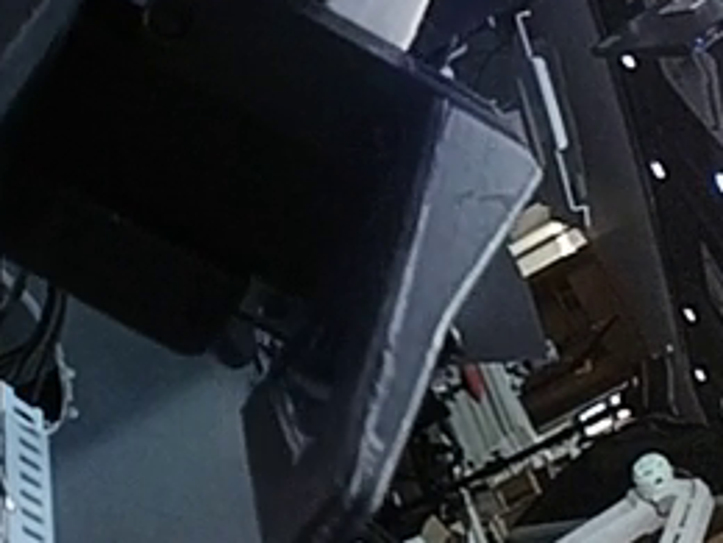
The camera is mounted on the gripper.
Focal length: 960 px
Depth comparison between point (207, 176) and point (621, 352): which is farther?
point (621, 352)
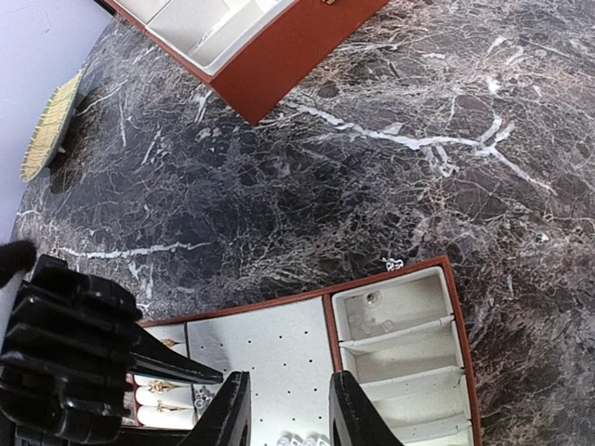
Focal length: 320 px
Depth comparison between point (298, 39) and point (337, 323): which is farther?
point (298, 39)
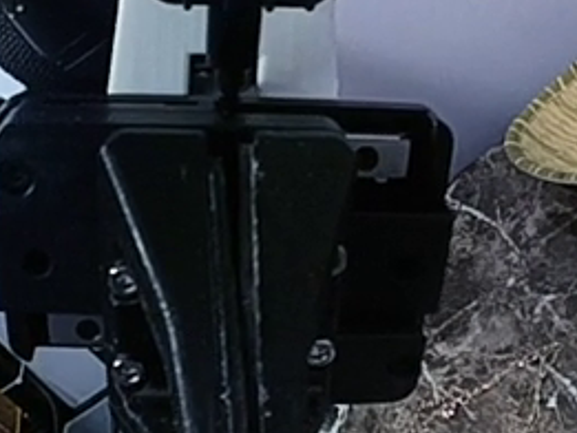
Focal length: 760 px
Depth comparison between point (58, 67) and point (396, 193): which is farther?
point (58, 67)
